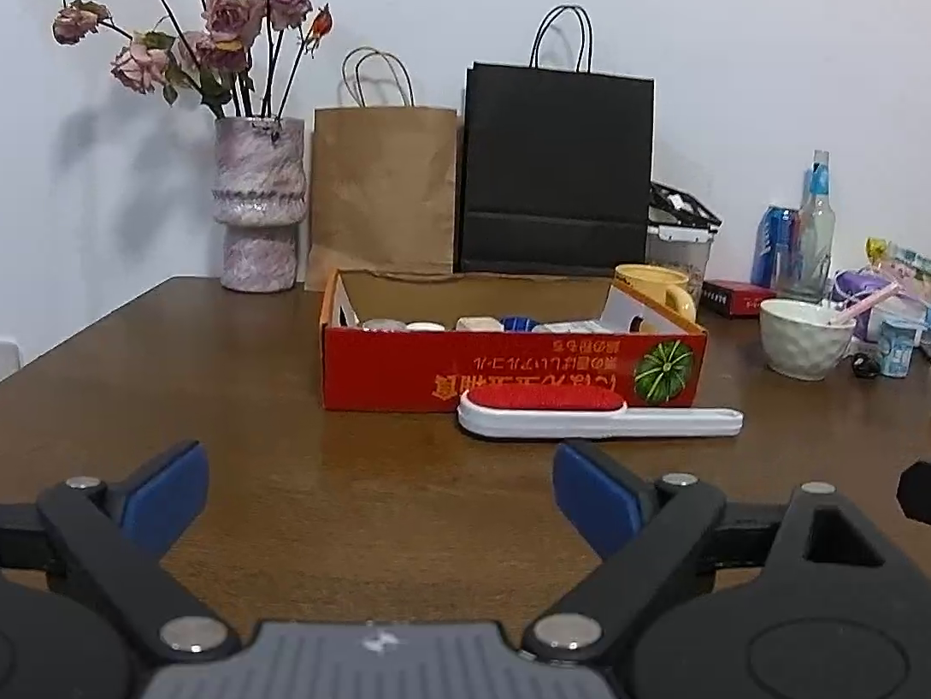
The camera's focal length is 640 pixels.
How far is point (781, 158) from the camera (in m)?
0.871
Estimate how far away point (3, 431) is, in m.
0.411
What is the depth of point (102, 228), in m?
0.975
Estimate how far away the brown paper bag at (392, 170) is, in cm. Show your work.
Real span ≈ 20.4 cm
Opposite edges: (311, 167), (455, 173)
Apparent span = √((455 - 311)² + (173 - 167)²) = 144 px
Distance = focal length · real span / apparent span = 640 · 20.4 / 144 = 90.7 cm
